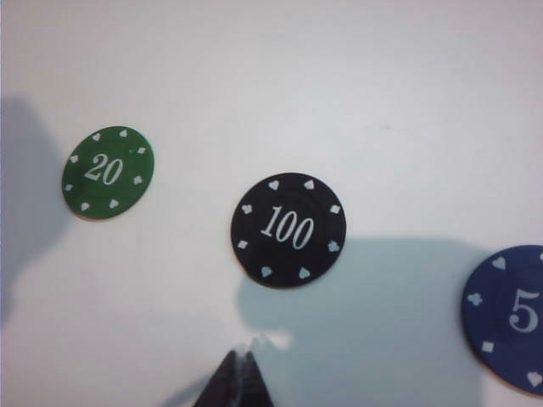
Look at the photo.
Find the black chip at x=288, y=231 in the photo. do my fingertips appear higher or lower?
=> Lower
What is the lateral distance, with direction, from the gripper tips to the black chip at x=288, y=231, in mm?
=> Right 12 mm
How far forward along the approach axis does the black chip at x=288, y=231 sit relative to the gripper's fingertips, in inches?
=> About 1.6 in
